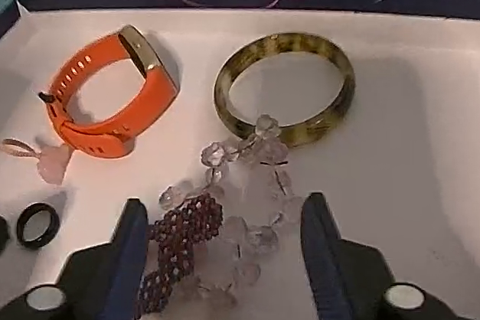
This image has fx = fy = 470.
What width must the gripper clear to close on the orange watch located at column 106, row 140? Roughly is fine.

59 mm

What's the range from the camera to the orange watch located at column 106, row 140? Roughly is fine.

198 mm

